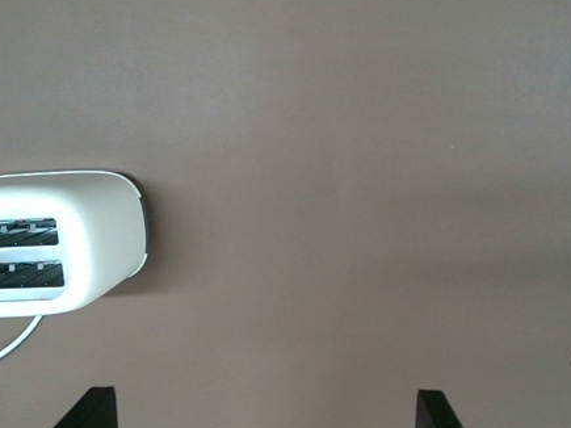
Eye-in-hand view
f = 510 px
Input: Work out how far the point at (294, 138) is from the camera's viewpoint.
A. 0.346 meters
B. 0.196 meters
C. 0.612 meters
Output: C
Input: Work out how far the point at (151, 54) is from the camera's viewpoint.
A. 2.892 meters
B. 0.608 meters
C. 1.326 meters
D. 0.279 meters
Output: B
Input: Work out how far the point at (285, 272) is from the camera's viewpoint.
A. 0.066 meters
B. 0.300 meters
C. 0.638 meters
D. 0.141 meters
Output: C
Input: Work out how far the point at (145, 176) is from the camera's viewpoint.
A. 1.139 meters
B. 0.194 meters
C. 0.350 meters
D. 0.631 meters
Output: D
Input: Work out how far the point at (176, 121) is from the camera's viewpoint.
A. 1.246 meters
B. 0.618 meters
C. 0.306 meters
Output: B
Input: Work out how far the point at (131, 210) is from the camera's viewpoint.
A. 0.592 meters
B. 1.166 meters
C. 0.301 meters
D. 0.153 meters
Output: A
